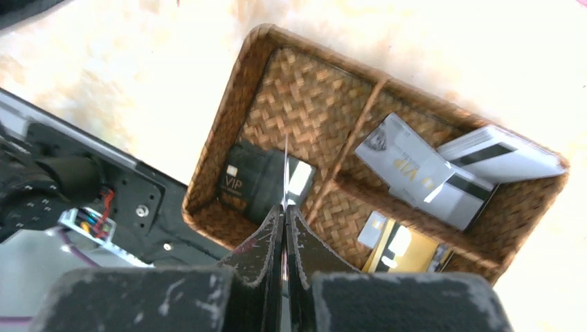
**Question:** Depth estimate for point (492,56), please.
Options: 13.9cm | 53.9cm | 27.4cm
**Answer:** 27.4cm

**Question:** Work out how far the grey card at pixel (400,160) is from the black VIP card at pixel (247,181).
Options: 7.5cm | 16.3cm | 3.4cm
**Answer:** 16.3cm

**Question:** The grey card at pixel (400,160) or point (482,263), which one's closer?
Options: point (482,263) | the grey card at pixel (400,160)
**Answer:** point (482,263)

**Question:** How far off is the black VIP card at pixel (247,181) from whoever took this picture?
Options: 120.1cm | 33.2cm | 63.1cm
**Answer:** 33.2cm

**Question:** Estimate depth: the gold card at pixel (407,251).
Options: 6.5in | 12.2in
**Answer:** 12.2in

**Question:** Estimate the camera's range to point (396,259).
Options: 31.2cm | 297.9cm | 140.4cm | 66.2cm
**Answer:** 31.2cm

